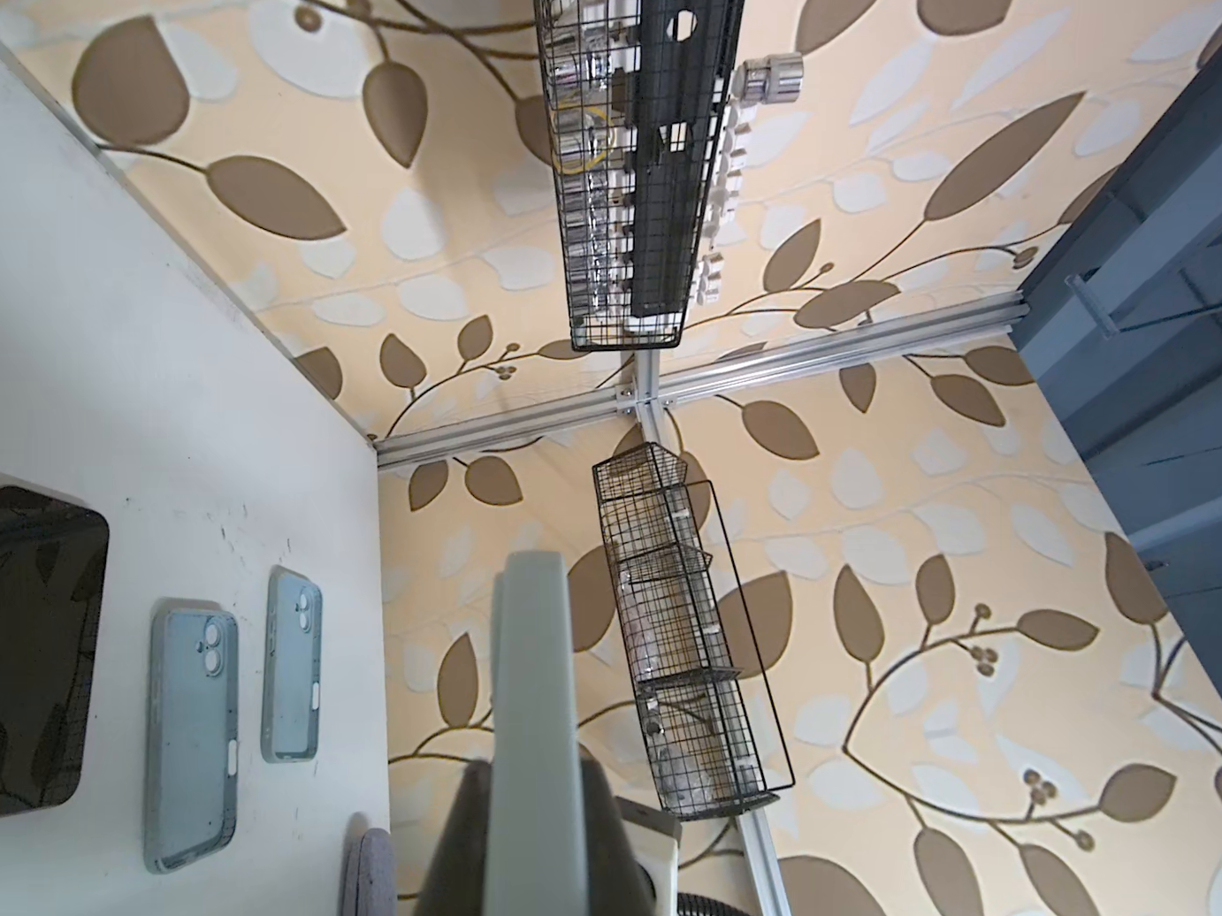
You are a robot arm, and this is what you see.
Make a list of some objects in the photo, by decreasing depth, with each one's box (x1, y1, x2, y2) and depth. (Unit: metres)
1. black wire basket: [592, 443, 793, 820], 0.680 m
2. light blue phone case: [262, 567, 322, 762], 0.527 m
3. light blue phone case: [144, 609, 238, 873], 0.389 m

